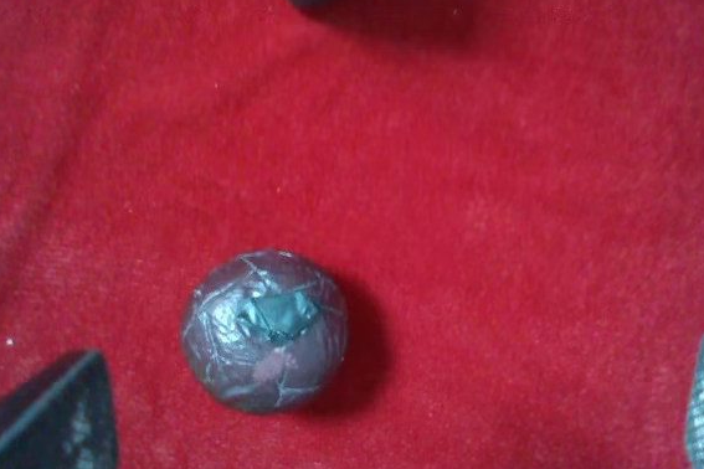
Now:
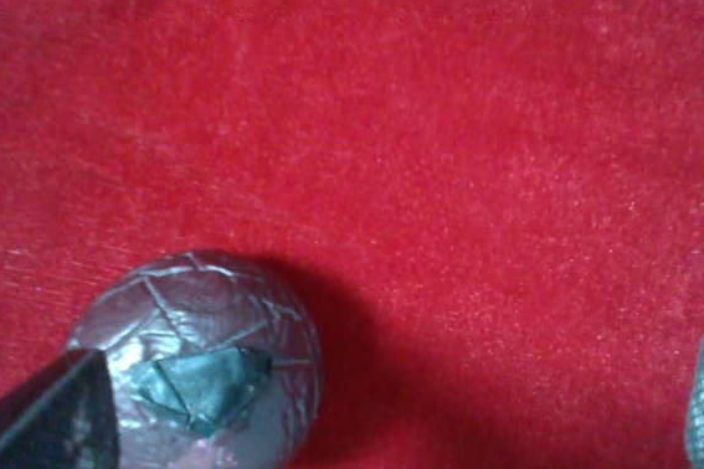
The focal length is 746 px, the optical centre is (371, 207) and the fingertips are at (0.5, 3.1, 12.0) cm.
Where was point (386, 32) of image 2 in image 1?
[390, 122]
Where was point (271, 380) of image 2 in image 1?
[319, 314]
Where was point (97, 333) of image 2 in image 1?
[215, 284]
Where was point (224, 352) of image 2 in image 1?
[292, 294]
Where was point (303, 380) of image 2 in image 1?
[337, 322]
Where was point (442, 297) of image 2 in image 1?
[425, 293]
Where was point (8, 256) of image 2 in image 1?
[135, 263]
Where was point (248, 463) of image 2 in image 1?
[304, 367]
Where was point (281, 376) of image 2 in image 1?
[325, 314]
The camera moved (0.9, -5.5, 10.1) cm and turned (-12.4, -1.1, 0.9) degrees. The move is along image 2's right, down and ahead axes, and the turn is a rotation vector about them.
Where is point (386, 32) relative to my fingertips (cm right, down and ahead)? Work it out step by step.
Match in image 1: (390, 122)
Lens distortion: small
With the camera's turn undone = (390, 122) rotated by (12.4, 1.1, -0.9) degrees = (403, -49)
Shift in y = -49 − 32 = -81 px
Pixels from centre = -49 − 207 = -256 px
Depth = (focal length × move down − pixels from centre × move ahead) ÷ shift = (746 × (-5.5) − (-256) × 10.1) ÷ (-81) = (-4103 − (-2585.6)) ÷ (-81) = -1517.4 ÷ (-81) = 18.7 cm
Right of the camera = (x − centre x) × depth ÷ focal length = (386 − 371) × 18.7 ÷ 746 = 0.4 cm
Down from the camera = (y − centre y) × depth ÷ focal length = (32 − 207) × 18.7 ÷ 746 = -4.4 cm
From the fingertips = (right, down, depth) − fingertips = (0.4, -4.4, 18.7) − (0.5, 3.1, 12.0) = (-0.1, -7.5, 6.7) cm
Would the fingertips close on that exact spot? no
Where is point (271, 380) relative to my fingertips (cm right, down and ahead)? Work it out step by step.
Match in image 1: (319, 314)
Lens distortion: small
With the camera's turn undone = (319, 314) rotated by (12.4, 1.1, -0.9) degrees = (334, 152)
Shift in y = 152 − 380 = -228 px
Pixels from centre = 152 − 207 = -55 px
Depth = (focal length × move down − pixels from centre × move ahead) ÷ shift = (746 × (-5.5) − (-55) × 10.1) ÷ (-228) = (-4103 − (-555.5)) ÷ (-228) = -3547.5 ÷ (-228) = 15.6 cm
Right of the camera = (x − centre x) × depth ÷ focal length = (271 − 371) × 15.6 ÷ 746 = -2.1 cm
Down from the camera = (y − centre y) × depth ÷ focal length = (380 − 207) × 15.6 ÷ 746 = 3.6 cm
From the fingertips = (right, down, depth) − fingertips = (-2.1, 3.6, 15.6) − (0.5, 3.1, 12.0) = (-2.6, 0.5, 3.6) cm
Would the fingertips close on that exact spot? no
